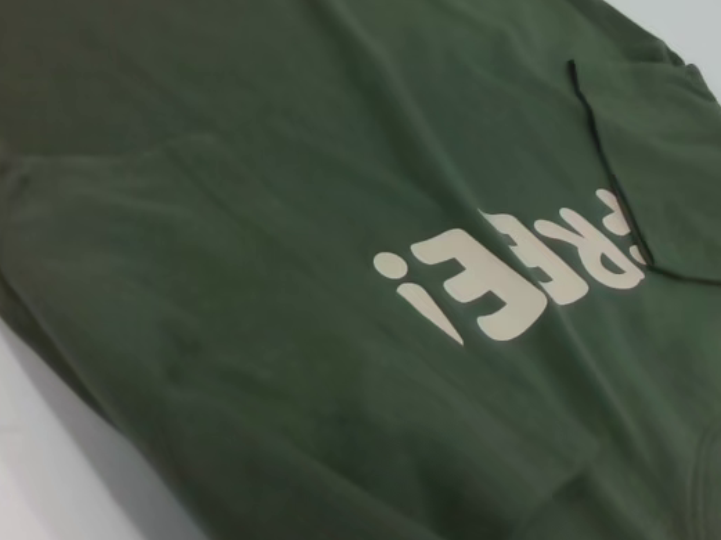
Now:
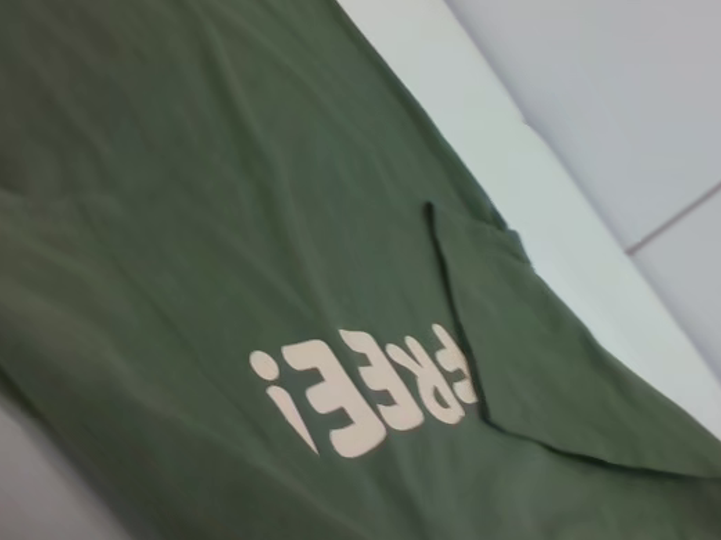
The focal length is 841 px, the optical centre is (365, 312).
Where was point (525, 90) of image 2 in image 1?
out of view
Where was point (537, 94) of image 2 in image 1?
out of view
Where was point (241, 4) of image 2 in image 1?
out of view
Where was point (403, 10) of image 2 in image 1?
out of view
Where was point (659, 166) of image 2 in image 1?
out of view
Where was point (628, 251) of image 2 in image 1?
out of view
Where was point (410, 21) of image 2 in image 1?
out of view
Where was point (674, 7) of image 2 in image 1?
out of view
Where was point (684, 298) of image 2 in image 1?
out of view
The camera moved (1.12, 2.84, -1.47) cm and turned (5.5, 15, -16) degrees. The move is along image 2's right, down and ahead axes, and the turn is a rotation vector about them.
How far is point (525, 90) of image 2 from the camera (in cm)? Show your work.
In image 1: out of view, so can't triangulate
Estimated depth ≈ 96.0 cm
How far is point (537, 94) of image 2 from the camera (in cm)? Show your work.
In image 1: out of view, so can't triangulate
Estimated depth ≈ 95.1 cm
